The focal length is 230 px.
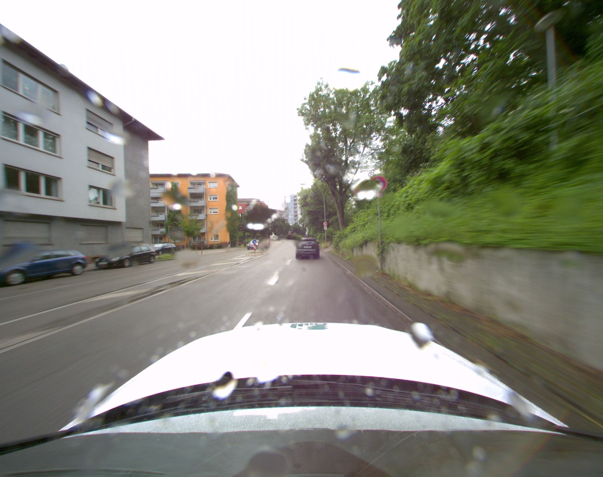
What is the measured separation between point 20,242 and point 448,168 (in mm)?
22213

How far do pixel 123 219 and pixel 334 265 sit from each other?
20119 millimetres

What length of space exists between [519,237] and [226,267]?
1192 cm

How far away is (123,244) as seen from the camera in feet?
69.0

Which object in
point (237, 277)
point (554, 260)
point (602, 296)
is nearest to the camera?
point (602, 296)

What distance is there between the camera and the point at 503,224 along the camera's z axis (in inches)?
134

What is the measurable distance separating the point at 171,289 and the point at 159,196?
1843 inches

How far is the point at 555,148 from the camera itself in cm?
403

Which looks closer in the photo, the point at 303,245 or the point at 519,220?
the point at 519,220

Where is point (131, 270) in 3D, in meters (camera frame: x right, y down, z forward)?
(-9.97, 1.86, 12.91)

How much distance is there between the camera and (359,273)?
27.9 ft

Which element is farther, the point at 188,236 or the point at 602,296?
the point at 188,236

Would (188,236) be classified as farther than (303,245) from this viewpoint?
Yes

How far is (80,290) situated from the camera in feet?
23.5

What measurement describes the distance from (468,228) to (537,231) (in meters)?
1.17

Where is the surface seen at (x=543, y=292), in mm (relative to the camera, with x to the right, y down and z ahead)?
(2778, 633, 2631)

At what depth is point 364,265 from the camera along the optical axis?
9951mm

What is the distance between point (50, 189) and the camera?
17017mm

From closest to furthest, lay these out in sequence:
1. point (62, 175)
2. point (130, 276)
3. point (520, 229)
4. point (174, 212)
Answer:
point (520, 229)
point (130, 276)
point (62, 175)
point (174, 212)

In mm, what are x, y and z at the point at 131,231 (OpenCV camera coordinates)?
(-17103, -563, 22127)

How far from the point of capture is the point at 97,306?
5.46m

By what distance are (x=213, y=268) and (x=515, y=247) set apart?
1182 cm

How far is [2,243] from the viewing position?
498 inches
